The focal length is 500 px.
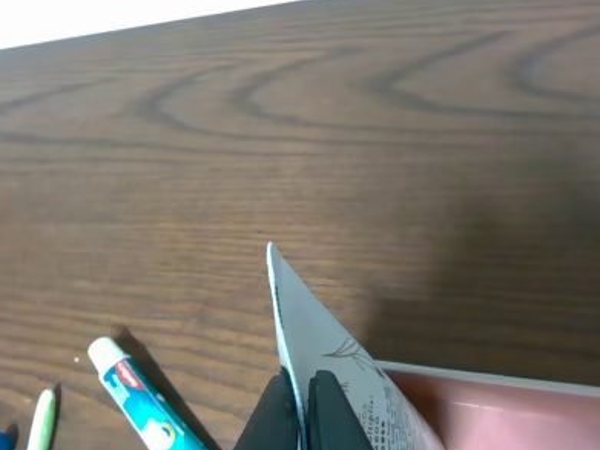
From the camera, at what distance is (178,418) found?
286mm

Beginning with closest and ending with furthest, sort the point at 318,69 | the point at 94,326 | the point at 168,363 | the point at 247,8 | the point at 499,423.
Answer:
the point at 499,423 → the point at 168,363 → the point at 94,326 → the point at 318,69 → the point at 247,8

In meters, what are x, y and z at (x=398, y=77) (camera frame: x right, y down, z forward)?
(0.072, -0.107, 0.363)

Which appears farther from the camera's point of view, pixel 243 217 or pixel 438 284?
pixel 243 217

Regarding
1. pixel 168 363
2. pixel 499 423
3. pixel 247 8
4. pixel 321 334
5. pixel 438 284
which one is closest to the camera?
pixel 321 334

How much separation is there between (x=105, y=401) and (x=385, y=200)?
8.70 inches

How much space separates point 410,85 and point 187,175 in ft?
0.579

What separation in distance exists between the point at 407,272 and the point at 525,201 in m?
0.082

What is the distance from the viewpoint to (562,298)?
267mm

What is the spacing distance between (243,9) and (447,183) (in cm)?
25.1

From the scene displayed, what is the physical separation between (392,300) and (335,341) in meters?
0.179

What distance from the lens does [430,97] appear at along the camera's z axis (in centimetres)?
34.8

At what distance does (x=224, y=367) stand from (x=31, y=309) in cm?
16.4

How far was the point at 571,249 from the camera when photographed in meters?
0.277

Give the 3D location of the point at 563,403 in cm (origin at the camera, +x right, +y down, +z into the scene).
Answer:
(12.9, 8.7, 23.9)

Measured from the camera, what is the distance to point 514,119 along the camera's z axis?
12.69 inches

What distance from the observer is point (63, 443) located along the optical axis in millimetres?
311

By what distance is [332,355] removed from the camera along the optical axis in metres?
0.116

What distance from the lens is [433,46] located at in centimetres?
36.6

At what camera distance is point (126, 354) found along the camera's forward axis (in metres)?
0.326

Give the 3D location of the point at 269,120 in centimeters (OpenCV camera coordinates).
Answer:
(-2.3, -7.9, 37.9)

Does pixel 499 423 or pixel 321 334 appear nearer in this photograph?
pixel 321 334
